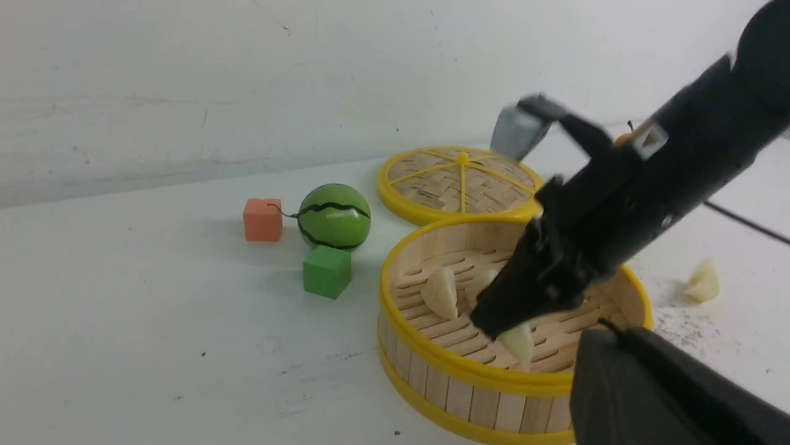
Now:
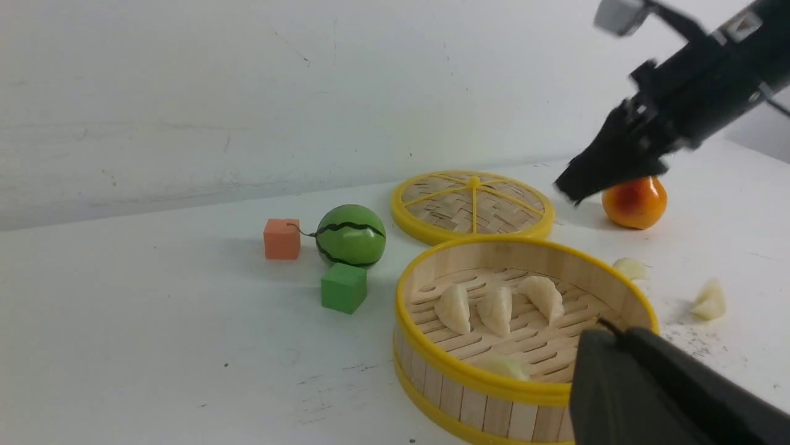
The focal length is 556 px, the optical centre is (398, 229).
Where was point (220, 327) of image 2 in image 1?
[197, 314]
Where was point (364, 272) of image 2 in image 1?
[348, 254]
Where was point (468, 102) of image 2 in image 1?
[457, 75]
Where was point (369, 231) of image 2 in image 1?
[353, 212]
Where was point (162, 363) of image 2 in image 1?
[136, 353]
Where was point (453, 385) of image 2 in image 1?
[438, 375]
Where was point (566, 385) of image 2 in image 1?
[557, 376]
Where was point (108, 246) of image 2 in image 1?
[81, 228]
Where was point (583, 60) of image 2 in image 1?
[576, 30]
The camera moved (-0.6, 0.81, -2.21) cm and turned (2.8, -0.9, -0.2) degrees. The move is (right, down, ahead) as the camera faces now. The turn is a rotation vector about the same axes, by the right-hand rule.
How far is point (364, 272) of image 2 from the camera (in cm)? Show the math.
Match in image 1: (348, 254)
Lens distortion: small
Without the rotation = (348, 254) rotated by (-2.8, 0.9, 0.2) degrees = (357, 281)
Shift in y = 281 - 272 = 9 px, too small to triangulate
Estimated depth ≈ 54.8 cm
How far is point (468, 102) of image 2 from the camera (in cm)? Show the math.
Match in image 1: (457, 75)
Lens distortion: small
Without the rotation = (457, 75) rotated by (-2.8, 0.9, 0.2) degrees = (466, 104)
Shift in x = 466 - 468 = -2 px, too small to triangulate
Estimated depth ≈ 80.9 cm
